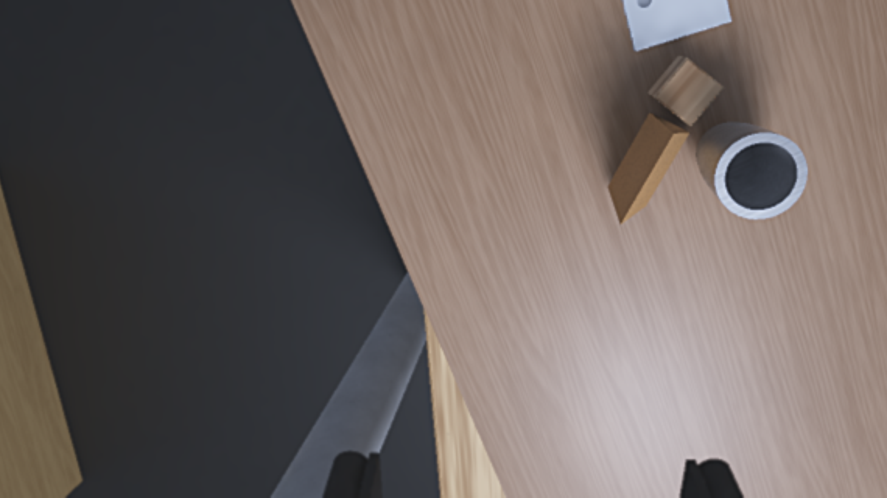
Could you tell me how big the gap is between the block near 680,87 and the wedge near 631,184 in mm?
Approx. 5 mm.

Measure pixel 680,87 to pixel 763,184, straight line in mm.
Approx. 76 mm.

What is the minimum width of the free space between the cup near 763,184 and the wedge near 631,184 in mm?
Approx. 8 mm.

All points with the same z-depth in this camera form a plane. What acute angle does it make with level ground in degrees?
Approx. 22°.

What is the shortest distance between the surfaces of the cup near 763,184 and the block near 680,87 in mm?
Approx. 14 mm.

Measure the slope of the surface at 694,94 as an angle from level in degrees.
Approx. 0°.

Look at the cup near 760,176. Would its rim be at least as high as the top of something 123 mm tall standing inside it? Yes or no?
No.

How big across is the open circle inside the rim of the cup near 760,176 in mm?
Approx. 37 mm.

